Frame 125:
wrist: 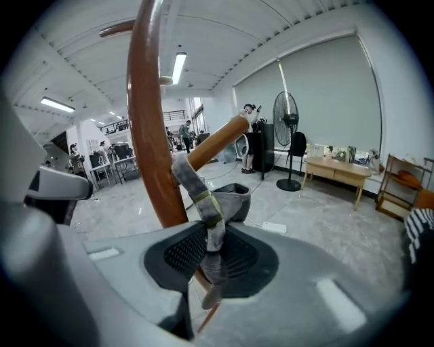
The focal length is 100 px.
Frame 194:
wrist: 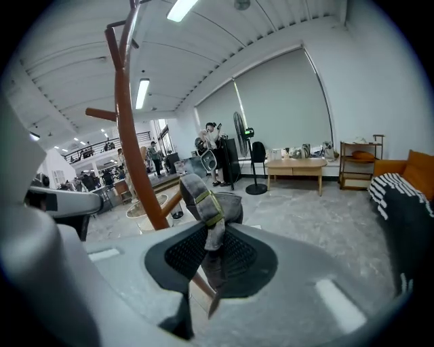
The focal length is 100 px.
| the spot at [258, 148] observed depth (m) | 2.14 |
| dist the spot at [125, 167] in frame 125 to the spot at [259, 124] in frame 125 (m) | 4.47 |
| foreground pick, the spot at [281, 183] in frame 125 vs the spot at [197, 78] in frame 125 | spot at [281, 183] in frame 125 |
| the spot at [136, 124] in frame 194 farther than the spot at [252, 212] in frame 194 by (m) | 3.04 |
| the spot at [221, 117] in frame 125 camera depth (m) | 3.64 |
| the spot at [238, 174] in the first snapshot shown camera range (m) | 2.34 |
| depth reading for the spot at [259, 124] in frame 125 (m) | 1.91 |
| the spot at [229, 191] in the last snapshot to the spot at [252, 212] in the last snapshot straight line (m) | 0.80 |
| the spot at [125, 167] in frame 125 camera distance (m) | 3.10 |
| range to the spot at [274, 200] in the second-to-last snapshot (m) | 1.24 |
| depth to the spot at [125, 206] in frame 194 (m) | 2.50 |
